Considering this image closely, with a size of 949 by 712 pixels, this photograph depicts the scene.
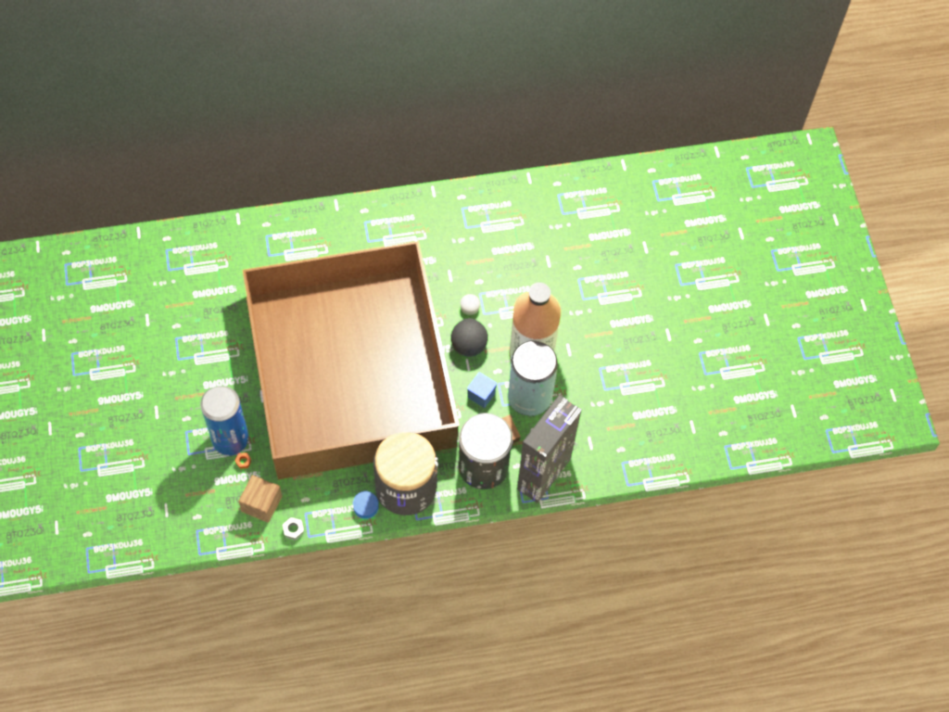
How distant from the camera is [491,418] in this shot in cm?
215.1

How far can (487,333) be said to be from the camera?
2.295m

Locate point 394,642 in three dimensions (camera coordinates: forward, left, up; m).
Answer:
(2.990, 0.155, -0.554)

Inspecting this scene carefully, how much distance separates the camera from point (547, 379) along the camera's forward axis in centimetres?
217.1

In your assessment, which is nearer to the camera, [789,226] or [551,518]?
[789,226]

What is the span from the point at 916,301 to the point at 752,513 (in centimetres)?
62.9

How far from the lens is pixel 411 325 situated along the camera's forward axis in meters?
2.331

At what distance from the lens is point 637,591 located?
3049mm

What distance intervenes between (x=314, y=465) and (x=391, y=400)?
158 millimetres

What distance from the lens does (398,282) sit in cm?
236.4

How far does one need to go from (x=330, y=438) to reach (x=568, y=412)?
375 millimetres

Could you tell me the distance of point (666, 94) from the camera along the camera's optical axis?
2.523 meters

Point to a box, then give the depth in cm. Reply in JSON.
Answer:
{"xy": [548, 449], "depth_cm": 206.2}

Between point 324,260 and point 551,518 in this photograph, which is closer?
point 324,260

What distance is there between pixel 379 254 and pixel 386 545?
92.8 cm

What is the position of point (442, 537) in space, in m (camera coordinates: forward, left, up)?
(3.087, 0.064, -0.361)

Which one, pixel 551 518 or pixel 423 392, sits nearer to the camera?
pixel 423 392

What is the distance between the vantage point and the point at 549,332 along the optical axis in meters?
2.192
